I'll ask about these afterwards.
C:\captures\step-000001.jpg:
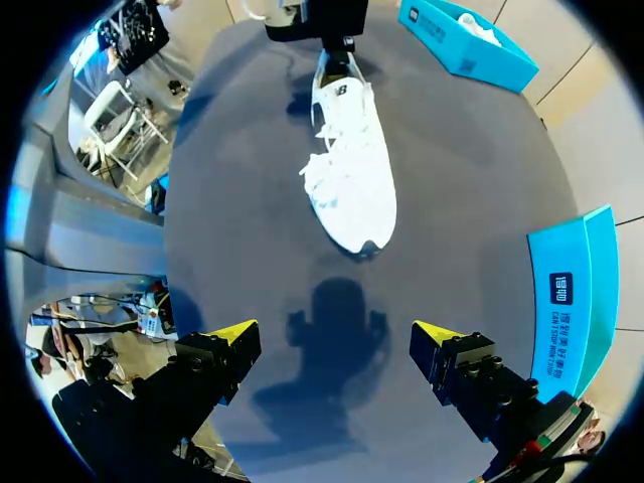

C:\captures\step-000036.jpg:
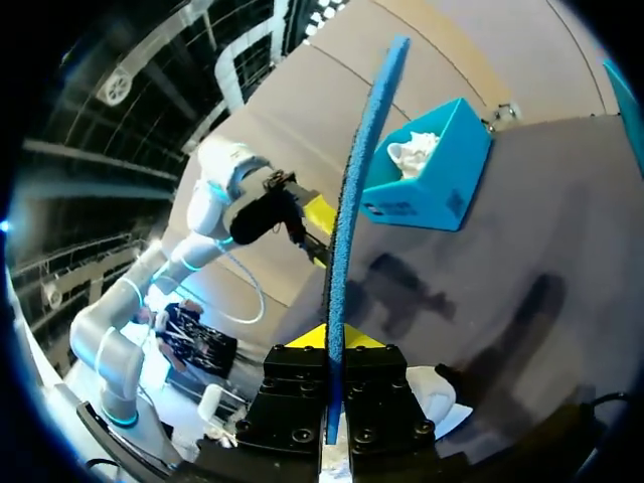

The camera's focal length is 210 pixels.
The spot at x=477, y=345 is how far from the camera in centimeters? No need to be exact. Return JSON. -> {"estimate_cm": 22}
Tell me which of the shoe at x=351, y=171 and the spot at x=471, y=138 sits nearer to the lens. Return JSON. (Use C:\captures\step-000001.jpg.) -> {"estimate": "shoe at x=351, y=171"}
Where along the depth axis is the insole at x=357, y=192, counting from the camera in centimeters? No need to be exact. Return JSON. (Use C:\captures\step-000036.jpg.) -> {"estimate_cm": 7}
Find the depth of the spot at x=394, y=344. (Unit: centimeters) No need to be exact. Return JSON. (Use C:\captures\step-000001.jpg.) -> {"estimate_cm": 26}
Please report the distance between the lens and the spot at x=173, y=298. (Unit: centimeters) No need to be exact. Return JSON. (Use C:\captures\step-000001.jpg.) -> {"estimate_cm": 27}
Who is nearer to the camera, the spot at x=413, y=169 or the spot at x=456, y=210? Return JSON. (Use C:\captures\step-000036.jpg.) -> {"estimate": "spot at x=456, y=210"}
